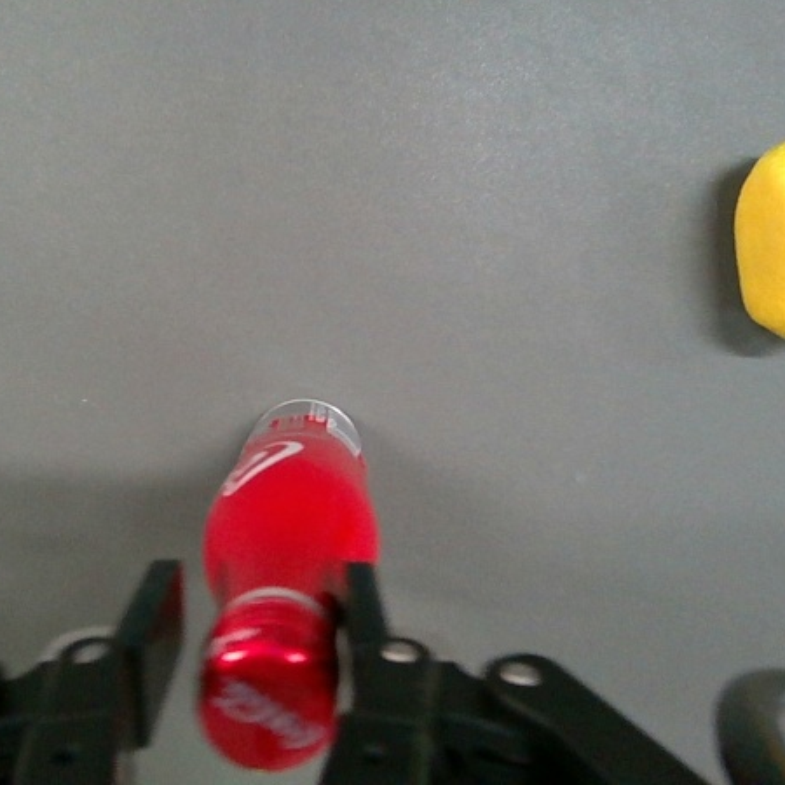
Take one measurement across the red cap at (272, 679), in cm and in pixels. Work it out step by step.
True size: about 2.5 cm
Opposite edges: (201, 679), (335, 679)
Size in the image = 335 - 201 = 134 px
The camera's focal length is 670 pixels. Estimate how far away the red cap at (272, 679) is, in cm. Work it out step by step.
Distance from the camera = focal length * true size / size in the image = 670 * 2.5 / 134 = 12.5 cm
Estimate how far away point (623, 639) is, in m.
0.312
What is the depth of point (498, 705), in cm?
9.7
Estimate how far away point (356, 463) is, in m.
0.243
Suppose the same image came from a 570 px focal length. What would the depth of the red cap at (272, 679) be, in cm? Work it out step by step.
Distance from the camera = focal length * true size / size in the image = 570 * 2.5 / 134 = 10.6 cm
